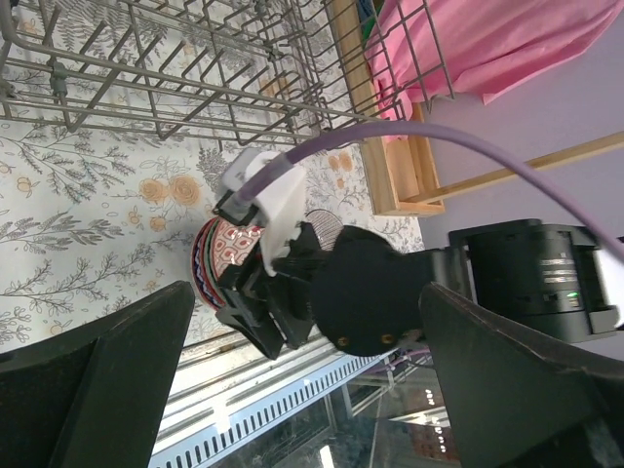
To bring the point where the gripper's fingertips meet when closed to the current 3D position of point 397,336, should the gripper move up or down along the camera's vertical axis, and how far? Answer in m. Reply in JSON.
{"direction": "down", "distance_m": 0.025}

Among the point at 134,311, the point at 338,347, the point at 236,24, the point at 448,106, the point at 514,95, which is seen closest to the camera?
the point at 134,311

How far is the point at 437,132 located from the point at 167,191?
345 millimetres

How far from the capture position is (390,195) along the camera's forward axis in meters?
0.74

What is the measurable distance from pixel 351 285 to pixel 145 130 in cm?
36.3

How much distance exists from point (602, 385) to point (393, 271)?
0.12 metres

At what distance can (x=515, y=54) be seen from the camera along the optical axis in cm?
76.4

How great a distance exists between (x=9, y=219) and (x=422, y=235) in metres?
0.86

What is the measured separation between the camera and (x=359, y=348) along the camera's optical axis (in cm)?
17.7

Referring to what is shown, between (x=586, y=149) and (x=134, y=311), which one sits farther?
(x=586, y=149)

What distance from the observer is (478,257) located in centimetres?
23.0

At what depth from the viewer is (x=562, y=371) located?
0.220ft

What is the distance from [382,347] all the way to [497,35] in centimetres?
82.4

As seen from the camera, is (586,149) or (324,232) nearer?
(324,232)

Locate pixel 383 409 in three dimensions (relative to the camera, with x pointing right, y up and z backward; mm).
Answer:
(119, -297, -655)

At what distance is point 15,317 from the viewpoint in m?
0.32

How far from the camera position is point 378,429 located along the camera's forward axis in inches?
24.96

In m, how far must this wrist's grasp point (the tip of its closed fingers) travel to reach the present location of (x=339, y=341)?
0.05

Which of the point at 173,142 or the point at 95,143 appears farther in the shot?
the point at 173,142

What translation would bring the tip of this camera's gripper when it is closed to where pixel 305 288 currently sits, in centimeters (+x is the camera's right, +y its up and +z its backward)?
(-0.3, -1.6, -12.2)

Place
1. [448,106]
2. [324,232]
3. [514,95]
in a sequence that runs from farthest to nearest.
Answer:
[448,106]
[514,95]
[324,232]

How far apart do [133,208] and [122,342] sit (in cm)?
35.3

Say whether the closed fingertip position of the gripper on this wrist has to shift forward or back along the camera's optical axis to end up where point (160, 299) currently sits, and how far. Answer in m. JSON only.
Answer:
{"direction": "back", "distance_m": 0.028}

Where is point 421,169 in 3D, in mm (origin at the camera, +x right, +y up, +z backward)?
(261, 172, -928)

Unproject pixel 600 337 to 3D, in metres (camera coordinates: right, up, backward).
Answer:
(0.164, -0.057, -0.215)

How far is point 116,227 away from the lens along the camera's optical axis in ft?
1.29

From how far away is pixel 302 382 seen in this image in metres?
0.53
